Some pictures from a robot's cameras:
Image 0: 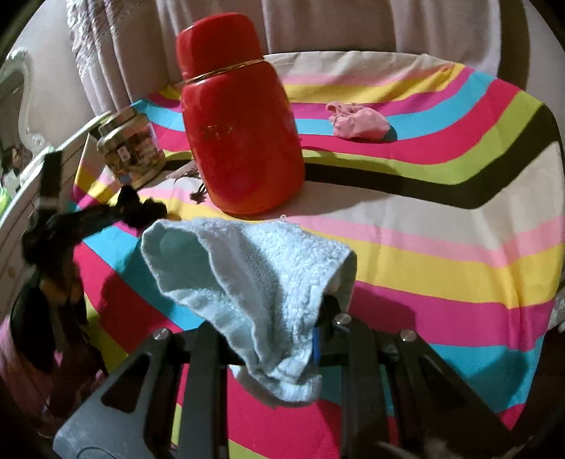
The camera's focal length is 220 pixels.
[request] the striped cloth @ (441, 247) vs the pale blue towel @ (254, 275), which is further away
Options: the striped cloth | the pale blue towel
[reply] the striped cloth
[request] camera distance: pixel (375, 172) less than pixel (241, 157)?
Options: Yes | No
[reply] No
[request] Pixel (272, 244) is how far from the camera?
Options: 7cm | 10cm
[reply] 10cm
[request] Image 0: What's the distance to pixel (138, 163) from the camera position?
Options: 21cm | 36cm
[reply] 36cm
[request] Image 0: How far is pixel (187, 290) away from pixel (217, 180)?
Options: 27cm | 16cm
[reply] 16cm
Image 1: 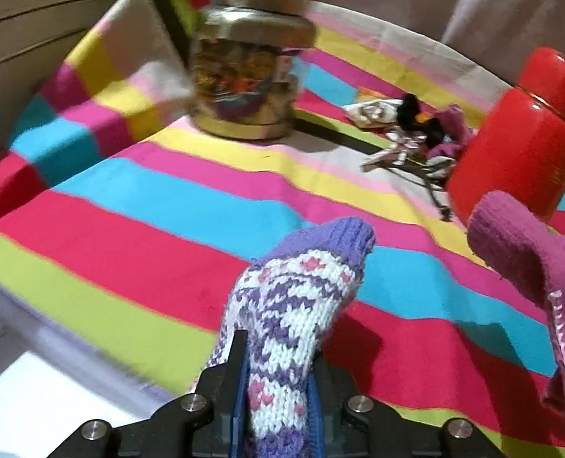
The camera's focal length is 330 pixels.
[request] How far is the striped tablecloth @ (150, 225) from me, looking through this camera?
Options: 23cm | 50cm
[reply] 23cm
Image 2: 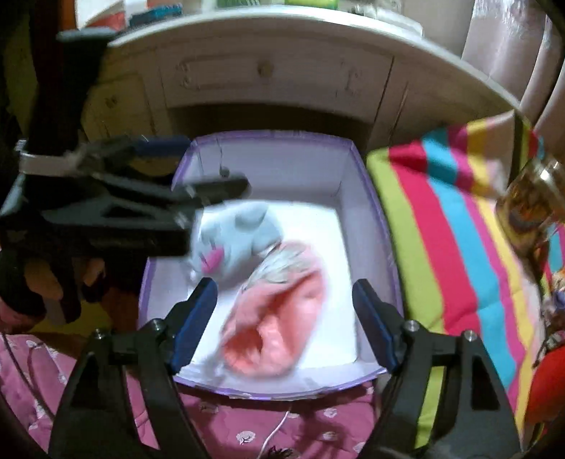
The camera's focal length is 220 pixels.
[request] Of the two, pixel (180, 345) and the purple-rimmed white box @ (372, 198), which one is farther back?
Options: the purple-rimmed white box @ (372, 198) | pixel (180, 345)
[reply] the purple-rimmed white box @ (372, 198)
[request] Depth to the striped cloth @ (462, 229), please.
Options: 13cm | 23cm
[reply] 23cm
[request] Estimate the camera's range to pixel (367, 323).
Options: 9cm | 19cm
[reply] 9cm
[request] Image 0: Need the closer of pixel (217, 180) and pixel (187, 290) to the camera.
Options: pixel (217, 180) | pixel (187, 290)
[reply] pixel (187, 290)
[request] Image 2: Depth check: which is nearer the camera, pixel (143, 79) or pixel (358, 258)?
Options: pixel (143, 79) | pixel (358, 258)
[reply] pixel (358, 258)
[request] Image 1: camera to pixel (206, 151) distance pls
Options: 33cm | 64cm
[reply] 33cm
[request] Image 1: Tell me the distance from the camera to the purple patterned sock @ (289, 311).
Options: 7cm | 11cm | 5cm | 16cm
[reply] 11cm
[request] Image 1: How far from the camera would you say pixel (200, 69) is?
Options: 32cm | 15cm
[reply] 32cm
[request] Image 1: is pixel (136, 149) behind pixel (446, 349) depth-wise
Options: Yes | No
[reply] Yes
